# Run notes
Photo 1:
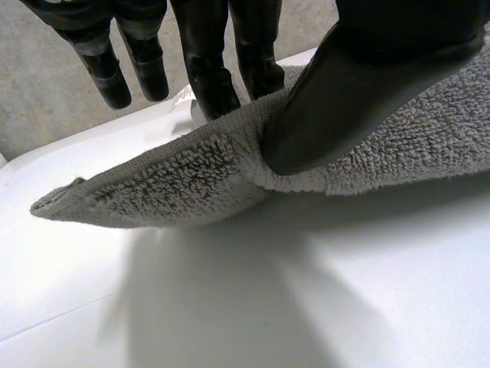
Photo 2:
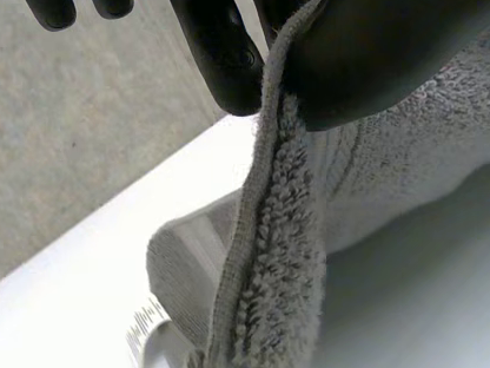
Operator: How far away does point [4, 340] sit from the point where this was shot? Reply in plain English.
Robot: About 20.8 in from the camera.
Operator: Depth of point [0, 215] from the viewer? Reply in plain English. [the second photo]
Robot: 25.6 in, roughly.
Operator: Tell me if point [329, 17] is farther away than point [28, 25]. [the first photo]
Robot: Yes.
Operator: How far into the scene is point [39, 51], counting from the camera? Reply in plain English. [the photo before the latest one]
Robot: 21.6 in, roughly.
